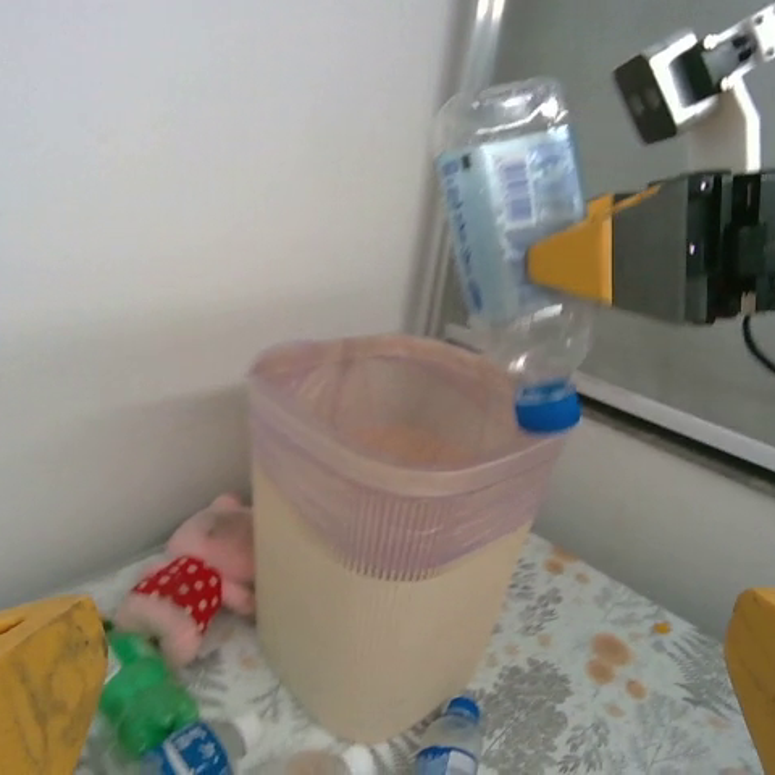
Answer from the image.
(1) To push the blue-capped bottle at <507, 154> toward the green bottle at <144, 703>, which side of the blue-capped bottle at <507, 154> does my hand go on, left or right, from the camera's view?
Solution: Right
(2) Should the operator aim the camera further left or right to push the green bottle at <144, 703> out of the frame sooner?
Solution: Right
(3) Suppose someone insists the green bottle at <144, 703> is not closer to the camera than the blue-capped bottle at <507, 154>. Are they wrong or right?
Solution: Right
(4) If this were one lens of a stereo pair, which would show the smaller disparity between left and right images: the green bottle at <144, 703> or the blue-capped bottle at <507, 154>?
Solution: The green bottle
